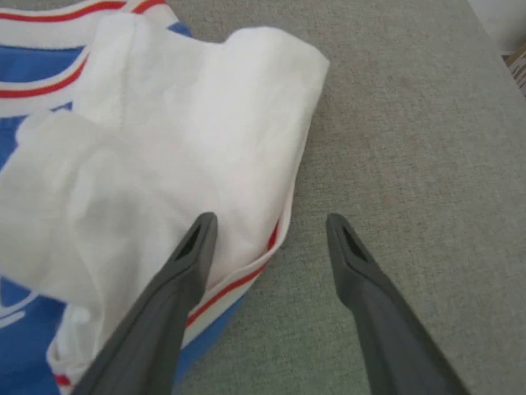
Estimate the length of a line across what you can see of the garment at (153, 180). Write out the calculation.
True span ≈ 12.4 cm
Opposite edges: (66, 300), (265, 28)
Span in the image = sqrt((265 - 66)^2 + (300 - 28)^2) = 337 px
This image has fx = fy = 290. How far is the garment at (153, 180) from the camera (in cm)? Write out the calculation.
Depth = focal length * true span / span in the image = 290 * 12.4 / 337 = 10.7 cm
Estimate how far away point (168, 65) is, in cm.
12.4
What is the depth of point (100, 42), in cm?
12.1
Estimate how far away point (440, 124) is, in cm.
17.2
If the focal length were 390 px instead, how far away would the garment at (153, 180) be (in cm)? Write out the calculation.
Depth = focal length * true span / span in the image = 390 * 12.4 / 337 = 14.4 cm
